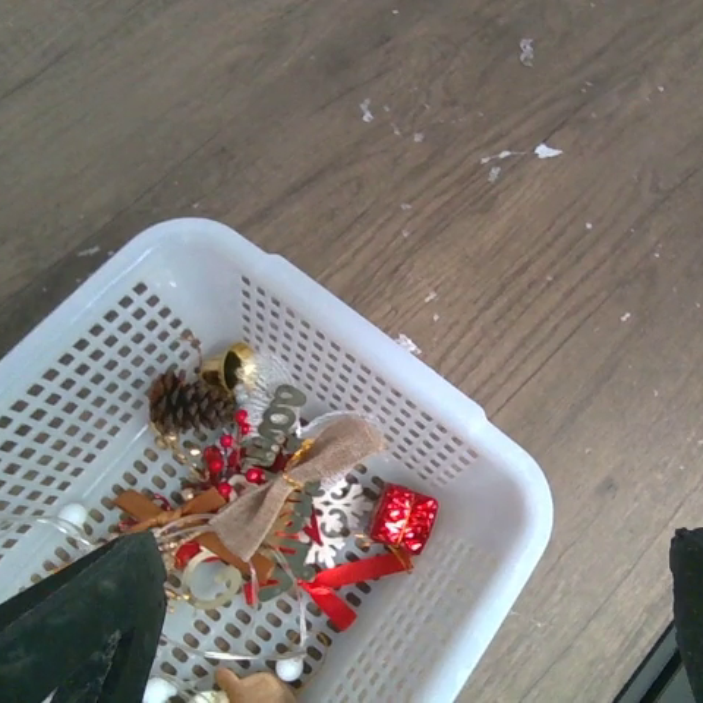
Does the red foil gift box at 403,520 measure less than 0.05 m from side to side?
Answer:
yes
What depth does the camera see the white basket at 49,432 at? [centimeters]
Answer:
31.0 cm
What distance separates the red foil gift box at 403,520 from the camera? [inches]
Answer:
13.4 in
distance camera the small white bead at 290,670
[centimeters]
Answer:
33.0 cm
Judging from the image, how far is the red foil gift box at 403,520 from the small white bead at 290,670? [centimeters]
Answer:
10.7 cm
